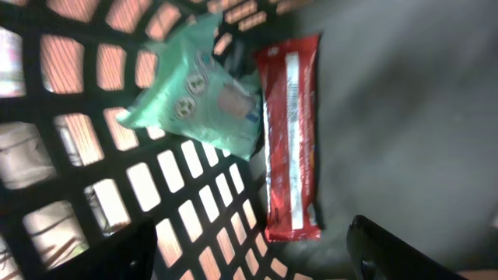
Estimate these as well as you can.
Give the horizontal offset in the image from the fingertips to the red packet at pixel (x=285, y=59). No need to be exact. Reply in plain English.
0.03m right to line up with the red packet.
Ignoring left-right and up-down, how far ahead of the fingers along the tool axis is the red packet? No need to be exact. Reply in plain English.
The red packet: 0.14m.
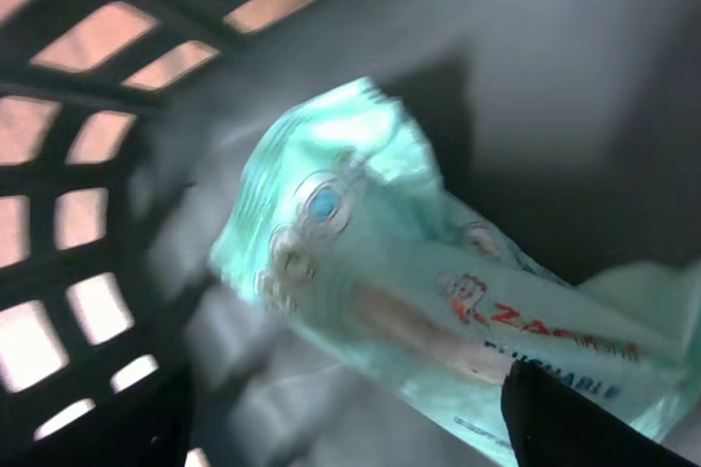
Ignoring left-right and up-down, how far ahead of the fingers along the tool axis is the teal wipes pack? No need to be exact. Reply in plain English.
The teal wipes pack: 0.02m.
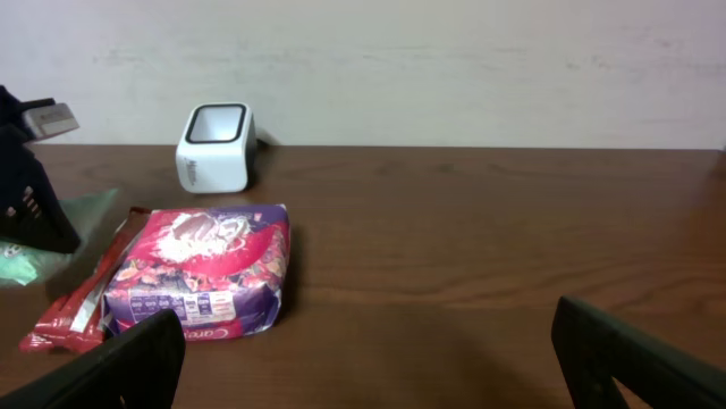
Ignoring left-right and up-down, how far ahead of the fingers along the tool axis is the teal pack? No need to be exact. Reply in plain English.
The teal pack: 0.17m.
